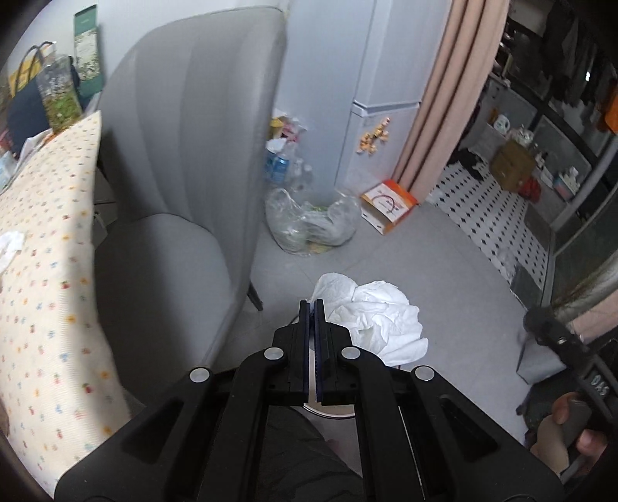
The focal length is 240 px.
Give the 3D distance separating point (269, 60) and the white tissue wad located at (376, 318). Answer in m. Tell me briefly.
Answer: Roughly 0.293 m.
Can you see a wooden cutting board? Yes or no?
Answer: no
